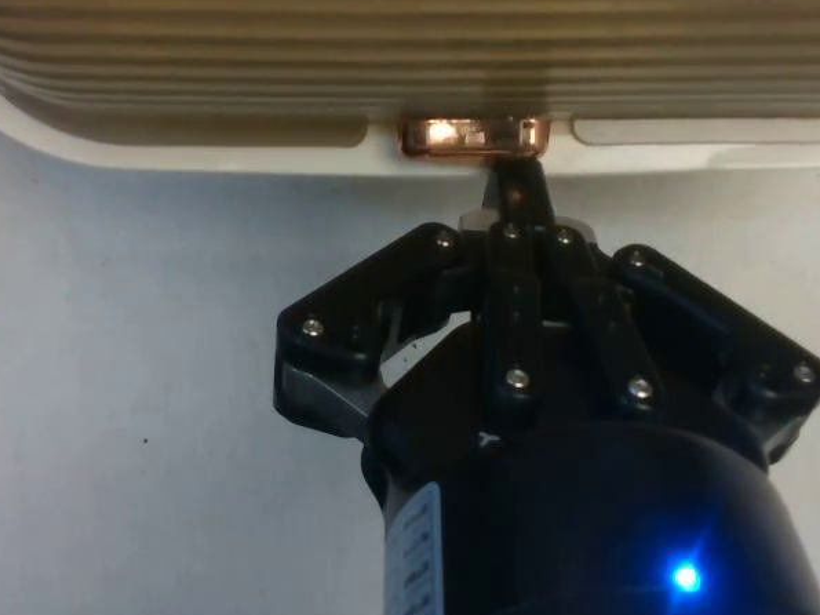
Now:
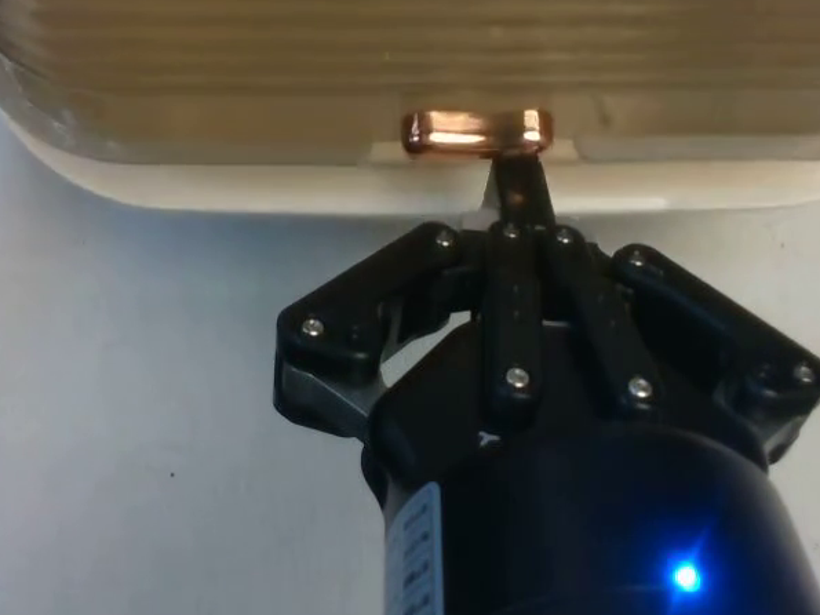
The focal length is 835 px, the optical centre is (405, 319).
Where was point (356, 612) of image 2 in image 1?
[348, 584]
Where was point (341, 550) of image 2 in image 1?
[331, 519]
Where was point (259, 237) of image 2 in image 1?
[234, 176]
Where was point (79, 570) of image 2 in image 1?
[47, 540]
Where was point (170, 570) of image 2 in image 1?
[146, 540]
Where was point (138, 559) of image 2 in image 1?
[111, 528]
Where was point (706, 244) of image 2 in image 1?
[739, 182]
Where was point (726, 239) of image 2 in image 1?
[762, 176]
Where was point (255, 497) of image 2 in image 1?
[237, 462]
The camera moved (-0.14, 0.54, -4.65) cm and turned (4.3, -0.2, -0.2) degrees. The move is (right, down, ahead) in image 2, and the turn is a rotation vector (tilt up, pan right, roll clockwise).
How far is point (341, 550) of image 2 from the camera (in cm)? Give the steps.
In image 1: (331, 519)
Lens distortion: small
Without the rotation = (331, 519) rotated by (-4.3, 0.2, 0.2) degrees = (332, 586)
Parallax in y = 586 - 550 = 36 px
Pixels from centre = 586 - 319 = 267 px
Depth = (focal length * move down - pixels from centre * move ahead) / parallax = (835 * 0.54 - 267 * (-4.65)) / 36 = (450.9 - (-1241.55)) / 36 = 1692.45 / 36 = 47.0 cm
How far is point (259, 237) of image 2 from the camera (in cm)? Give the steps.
In image 1: (234, 176)
Lens distortion: small
Without the rotation = (234, 176) rotated by (-4.3, 0.2, 0.2) degrees = (239, 239)
Parallax in x = 239 - 259 = -20 px
Pixels from centre = 239 - 405 = -166 px
Depth = (focal length * move right - pixels from centre * move ahead) / parallax = (835 * (-0.14) - (-166) * (-4.65)) / (-20) = (-116.9 - 771.9) / (-20) = -888.8 / (-20) = 44.4 cm
